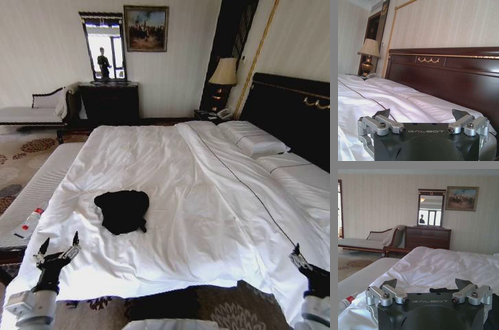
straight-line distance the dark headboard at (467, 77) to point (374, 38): 2.90 metres
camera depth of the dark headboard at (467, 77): 1.17 metres
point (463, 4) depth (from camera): 1.34 metres
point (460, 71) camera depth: 1.23 metres
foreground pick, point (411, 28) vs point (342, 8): Point (411, 28)
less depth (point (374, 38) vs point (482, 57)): Point (482, 57)
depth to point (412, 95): 1.13 metres
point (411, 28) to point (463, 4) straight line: 0.83 metres
